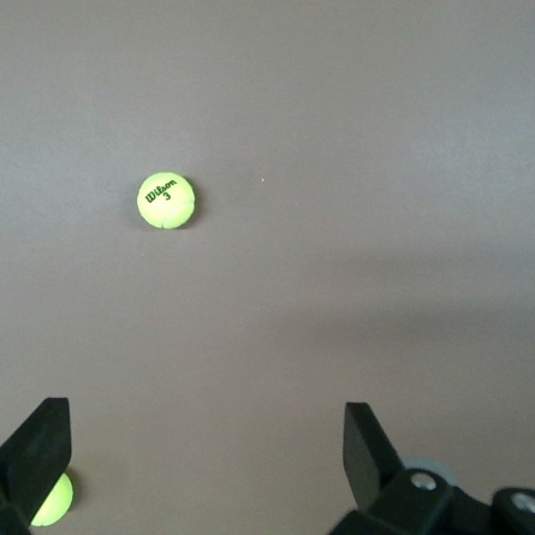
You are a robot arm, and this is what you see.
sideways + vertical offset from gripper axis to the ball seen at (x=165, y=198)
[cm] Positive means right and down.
-7.4, -9.0

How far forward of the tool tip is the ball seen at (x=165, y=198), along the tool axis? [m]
0.388

